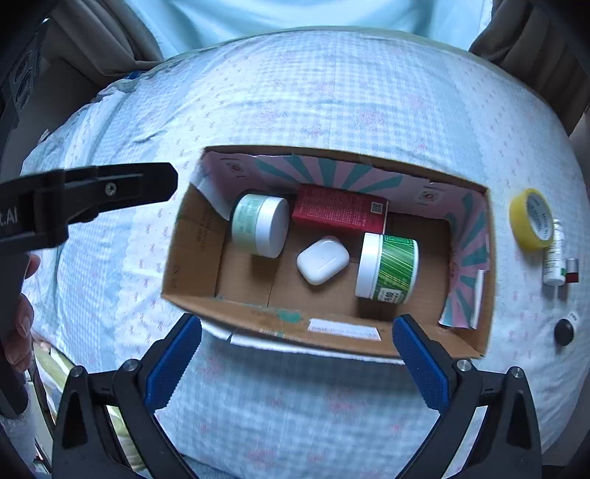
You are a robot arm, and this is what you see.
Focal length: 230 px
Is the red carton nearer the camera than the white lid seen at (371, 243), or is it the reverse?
Between the red carton and the white lid seen at (371, 243), the one more in the foreground is the white lid.

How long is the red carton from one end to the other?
A ruler laid along the red carton would read about 3.9 inches.

